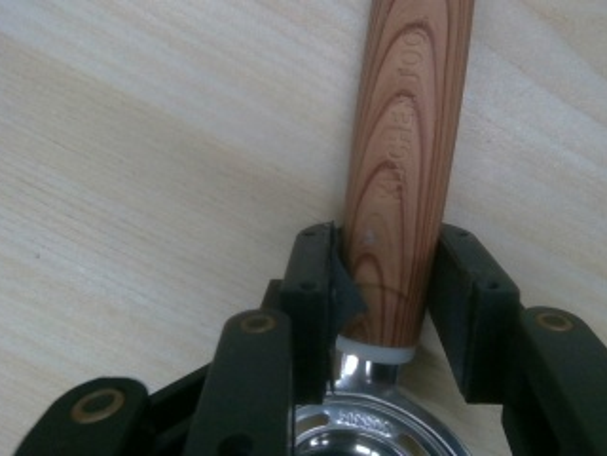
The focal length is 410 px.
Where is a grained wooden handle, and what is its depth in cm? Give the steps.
Pixel: (420, 35)
Endpoints: (352, 163), (448, 176)
Apparent size = √((448 − 352)² + (176 − 163)²) = 97 px
Physical size ≈ 2.0 cm
Distance = focal length × physical size / apparent size = 410 × 2.0 / 97 = 8.5 cm
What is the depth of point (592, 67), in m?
0.104
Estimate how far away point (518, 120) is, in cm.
10.7
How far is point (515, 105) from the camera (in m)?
0.107
